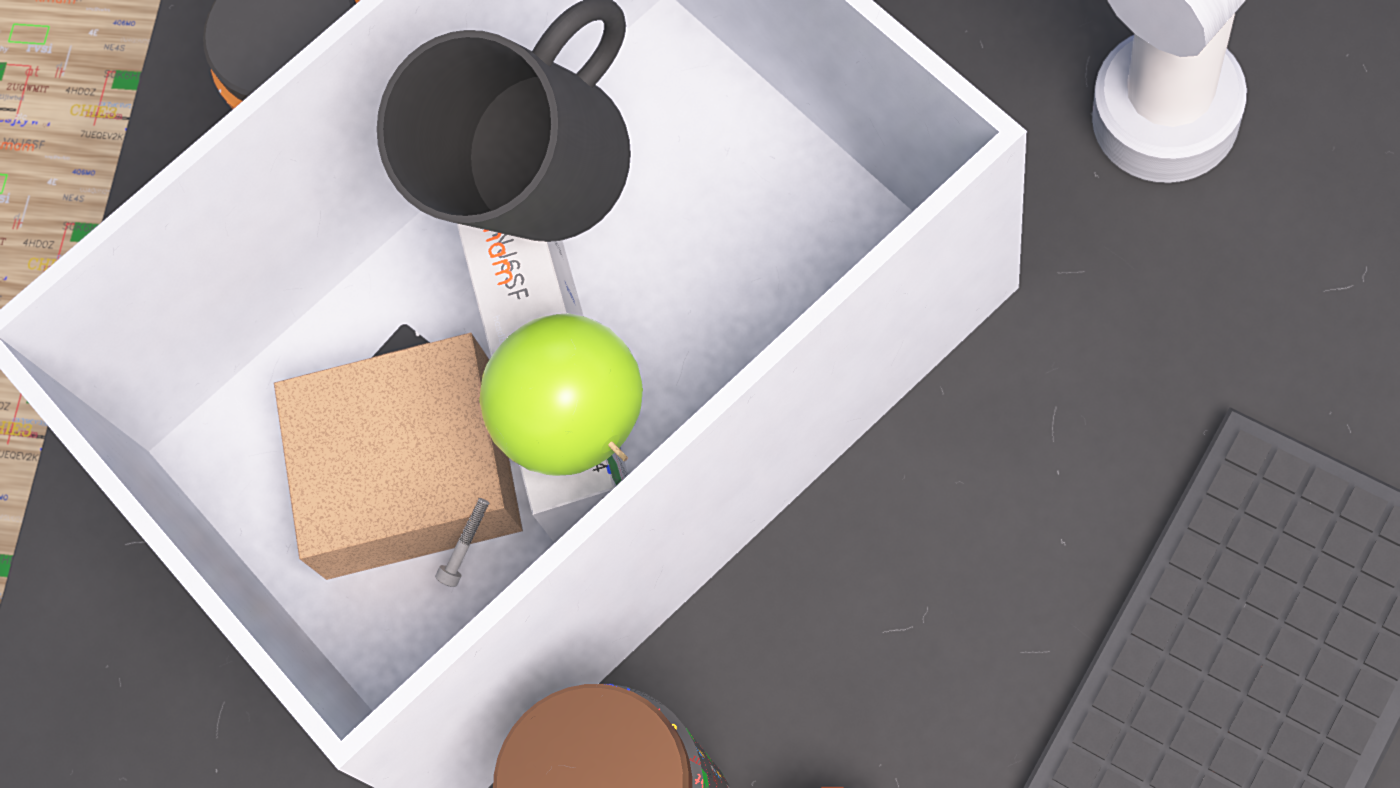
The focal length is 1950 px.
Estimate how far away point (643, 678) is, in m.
0.93
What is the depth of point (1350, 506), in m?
0.90
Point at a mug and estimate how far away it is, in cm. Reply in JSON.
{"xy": [498, 130], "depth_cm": 91.1}
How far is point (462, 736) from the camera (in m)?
0.84
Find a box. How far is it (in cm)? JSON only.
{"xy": [392, 458], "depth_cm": 93.4}
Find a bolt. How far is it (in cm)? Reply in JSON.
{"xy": [462, 546], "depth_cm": 91.6}
